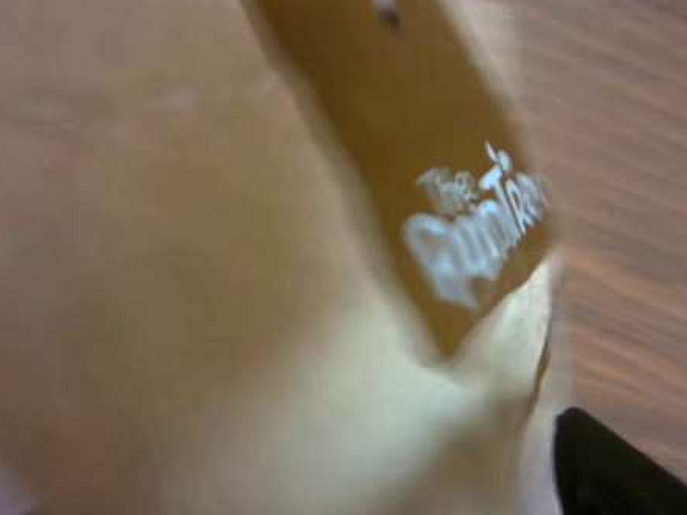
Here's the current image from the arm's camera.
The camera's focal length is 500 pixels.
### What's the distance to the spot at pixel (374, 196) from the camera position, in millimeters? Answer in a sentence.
The spot at pixel (374, 196) is at a depth of 158 millimeters.

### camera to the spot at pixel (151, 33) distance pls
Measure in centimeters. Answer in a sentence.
The spot at pixel (151, 33) has a depth from the camera of 13.7 centimeters.

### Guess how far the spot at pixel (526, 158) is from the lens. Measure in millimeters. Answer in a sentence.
The spot at pixel (526, 158) has a depth from the camera of 167 millimeters.

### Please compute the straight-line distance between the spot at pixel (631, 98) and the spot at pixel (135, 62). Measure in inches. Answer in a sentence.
The 3D distance between the spot at pixel (631, 98) and the spot at pixel (135, 62) comes to 6.4 inches.

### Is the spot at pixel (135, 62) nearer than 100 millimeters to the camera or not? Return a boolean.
False

